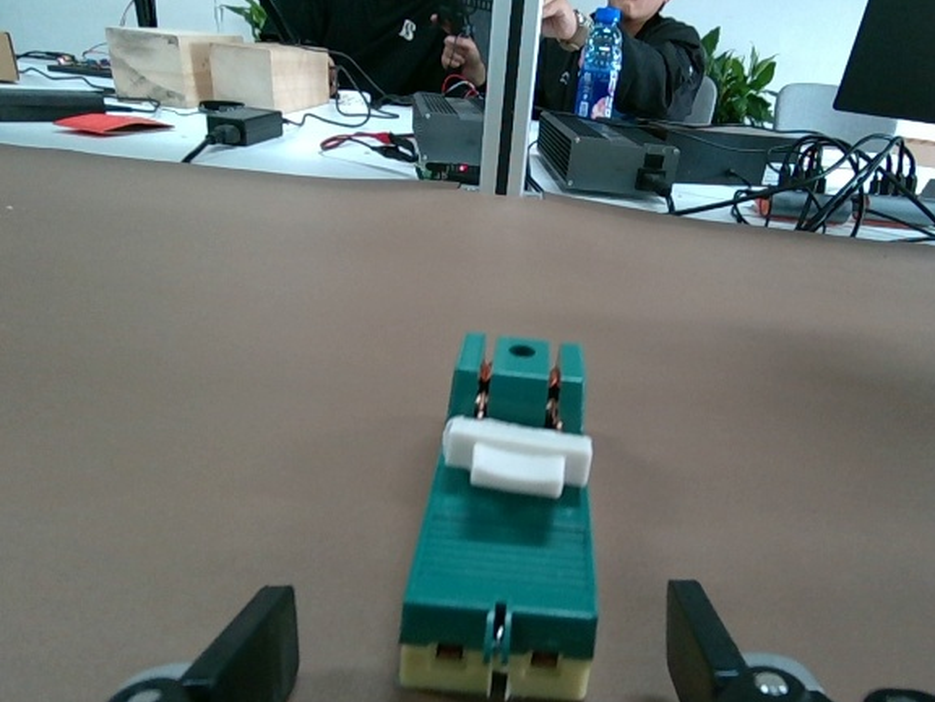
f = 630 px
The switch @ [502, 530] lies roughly 2.7 cm from the fingertips.
